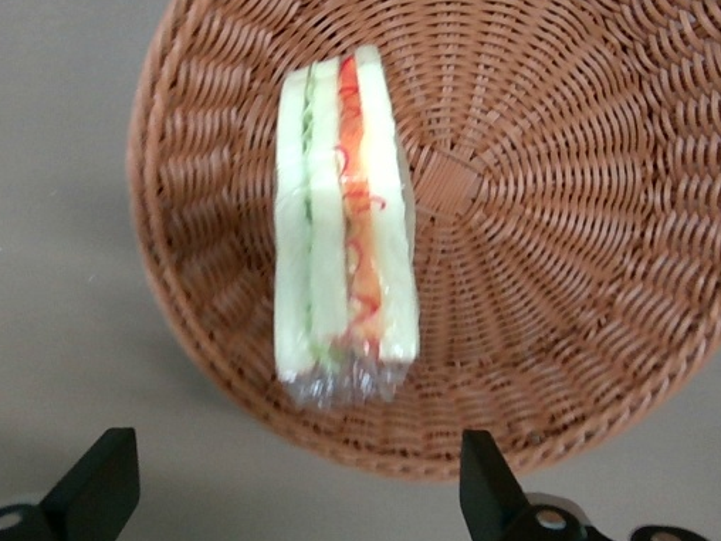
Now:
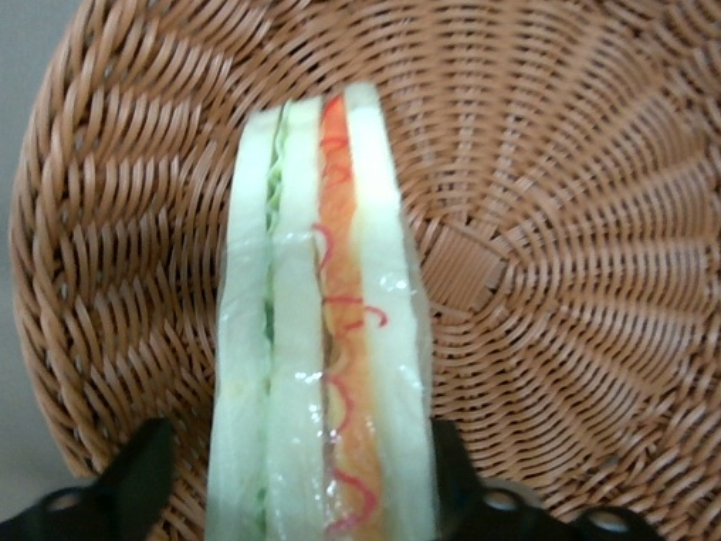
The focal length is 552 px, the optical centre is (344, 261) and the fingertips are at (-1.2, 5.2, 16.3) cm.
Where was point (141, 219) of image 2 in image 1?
[211, 154]
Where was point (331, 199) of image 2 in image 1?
[347, 129]
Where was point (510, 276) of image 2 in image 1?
[485, 187]
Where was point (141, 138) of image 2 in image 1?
[210, 94]
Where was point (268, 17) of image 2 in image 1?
out of view
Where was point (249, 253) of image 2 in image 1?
[292, 168]
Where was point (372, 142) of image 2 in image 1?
[374, 89]
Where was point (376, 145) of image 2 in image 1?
[377, 91]
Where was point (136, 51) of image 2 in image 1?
[208, 31]
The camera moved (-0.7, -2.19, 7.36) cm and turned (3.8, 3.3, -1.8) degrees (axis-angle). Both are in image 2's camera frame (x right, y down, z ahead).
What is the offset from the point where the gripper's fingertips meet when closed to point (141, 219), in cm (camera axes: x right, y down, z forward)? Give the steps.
In image 1: (211, 154)
Lens distortion: small
Without the rotation = (211, 154) rotated by (-3.8, -3.3, 1.8) degrees = (181, 186)
Disparity in x = 181 - 141 = 40 px
Pixels from centre = 181 - 344 = -163 px
Depth = (focal length * move right - pixels from centre * move ahead) / disparity = (552 * (-0.7) - (-163) * 7.36) / 40 = (-386.4 - (-1199.68)) / 40 = 813.28 / 40 = 20.3 cm
Right of the camera = (x - centre x) * depth / focal length = (141 - 344) * 20.3 / 552 = -7.5 cm
Down from the camera = (y - centre y) * depth / focal length = (219 - 261) * 20.3 / 552 = -1.5 cm
Offset = (right, down, depth) - fingertips = (-7.5, -1.5, 20.3) - (-1.2, 5.2, 16.3) = (-6.3, -6.7, 4.0) cm
Would the fingertips close on that exact spot? no
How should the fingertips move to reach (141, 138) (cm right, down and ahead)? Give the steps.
In image 1: (210, 94)
Lens distortion: small
Without the rotation = (210, 94) rotated by (-3.8, -3.3, 1.8) degrees = (183, 126)
Disparity in x = 183 - 141 = 42 px
Pixels from centre = 183 - 344 = -161 px
Depth = (focal length * move right - pixels from centre * move ahead) / disparity = (552 * (-0.7) - (-161) * 7.36) / 42 = (-386.4 - (-1184.96)) / 42 = 798.56 / 42 = 19.0 cm
Right of the camera = (x - centre x) * depth / focal length = (141 - 344) * 19.0 / 552 = -7.0 cm
Down from the camera = (y - centre y) * depth / focal length = (138 - 261) * 19.0 / 552 = -4.2 cm
Offset = (right, down, depth) - fingertips = (-7.0, -4.2, 19.0) - (-1.2, 5.2, 16.3) = (-5.8, -9.4, 2.7) cm
Would the fingertips close on that exact spot? no
